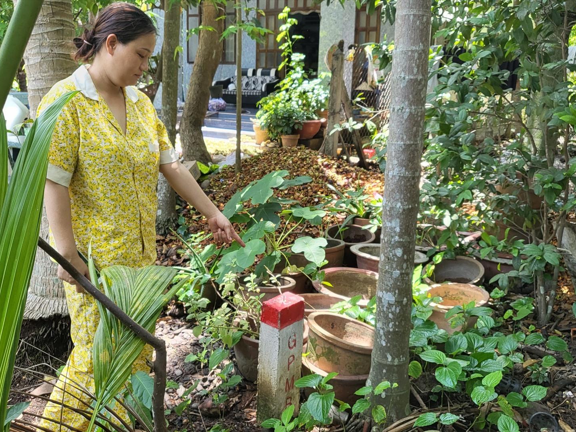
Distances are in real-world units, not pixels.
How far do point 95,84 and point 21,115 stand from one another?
246cm

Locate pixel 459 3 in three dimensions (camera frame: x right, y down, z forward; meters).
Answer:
(0.91, -1.13, 2.84)

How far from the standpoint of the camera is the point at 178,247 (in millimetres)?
4212

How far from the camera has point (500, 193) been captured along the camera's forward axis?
2.93m

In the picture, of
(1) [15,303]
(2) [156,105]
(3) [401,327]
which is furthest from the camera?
(2) [156,105]

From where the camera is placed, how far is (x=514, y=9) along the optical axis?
8.13ft

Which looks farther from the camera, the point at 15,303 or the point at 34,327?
the point at 34,327

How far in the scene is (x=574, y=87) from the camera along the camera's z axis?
2.49 metres

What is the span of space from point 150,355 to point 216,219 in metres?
0.56

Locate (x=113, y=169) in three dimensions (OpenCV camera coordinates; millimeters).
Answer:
(-569, -153, 1729)

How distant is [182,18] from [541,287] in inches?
465

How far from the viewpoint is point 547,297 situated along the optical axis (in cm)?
302

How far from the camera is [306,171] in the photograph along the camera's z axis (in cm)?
575

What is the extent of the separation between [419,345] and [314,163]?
13.9 feet

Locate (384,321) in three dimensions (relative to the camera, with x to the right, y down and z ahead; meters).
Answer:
(0.32, 0.34, 1.76)

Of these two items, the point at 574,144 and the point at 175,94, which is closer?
the point at 574,144

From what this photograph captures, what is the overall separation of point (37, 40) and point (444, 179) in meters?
2.19

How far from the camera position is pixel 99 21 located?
1713 mm

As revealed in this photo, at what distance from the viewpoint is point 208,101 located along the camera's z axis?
19.6 ft

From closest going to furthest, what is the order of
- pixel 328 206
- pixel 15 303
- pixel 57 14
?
pixel 15 303, pixel 57 14, pixel 328 206

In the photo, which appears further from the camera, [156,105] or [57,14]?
[156,105]

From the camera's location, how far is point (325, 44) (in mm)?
9748

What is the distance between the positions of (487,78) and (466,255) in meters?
1.26
